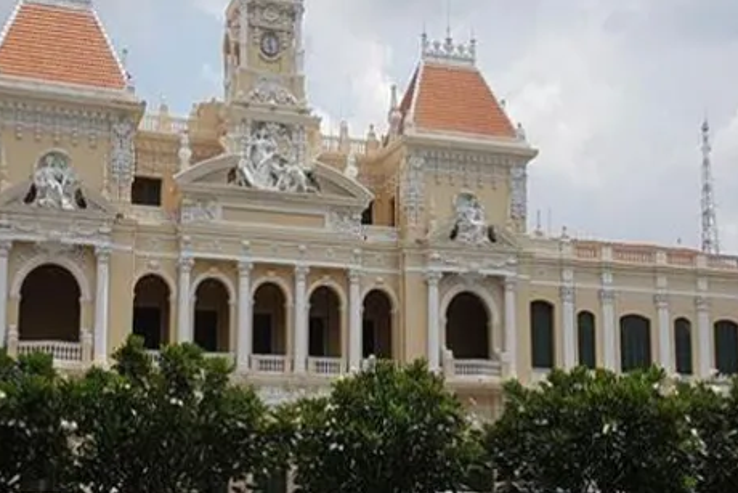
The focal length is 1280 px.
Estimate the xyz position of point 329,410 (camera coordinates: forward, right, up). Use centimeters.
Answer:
(2133, -66, -273)

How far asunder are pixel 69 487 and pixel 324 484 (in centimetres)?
411

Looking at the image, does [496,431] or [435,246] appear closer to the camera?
[496,431]

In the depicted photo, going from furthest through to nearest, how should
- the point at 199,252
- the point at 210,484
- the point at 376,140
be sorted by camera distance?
the point at 376,140, the point at 199,252, the point at 210,484

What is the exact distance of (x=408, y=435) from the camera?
20.7m

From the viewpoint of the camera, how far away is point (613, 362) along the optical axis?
147 ft

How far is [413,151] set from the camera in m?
43.7

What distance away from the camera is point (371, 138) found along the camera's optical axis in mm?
46992

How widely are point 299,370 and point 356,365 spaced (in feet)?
6.48

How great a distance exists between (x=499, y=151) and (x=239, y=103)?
31.0 ft

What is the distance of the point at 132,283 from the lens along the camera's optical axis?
3897 centimetres

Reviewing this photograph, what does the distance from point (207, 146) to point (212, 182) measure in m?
3.58

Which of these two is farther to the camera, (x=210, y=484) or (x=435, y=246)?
(x=435, y=246)

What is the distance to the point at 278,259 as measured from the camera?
4066 centimetres

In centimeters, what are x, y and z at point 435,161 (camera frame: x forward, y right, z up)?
(4395, 228, 292)

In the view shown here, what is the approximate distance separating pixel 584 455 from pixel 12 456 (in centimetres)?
960

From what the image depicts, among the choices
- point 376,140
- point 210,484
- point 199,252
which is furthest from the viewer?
point 376,140

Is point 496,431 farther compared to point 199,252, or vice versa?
point 199,252

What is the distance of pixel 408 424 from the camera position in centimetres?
2066

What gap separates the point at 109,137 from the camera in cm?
3959

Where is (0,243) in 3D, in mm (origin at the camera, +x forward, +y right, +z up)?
(37327, -10735, 94)

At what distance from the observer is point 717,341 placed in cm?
4681

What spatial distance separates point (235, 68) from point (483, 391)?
13607 millimetres
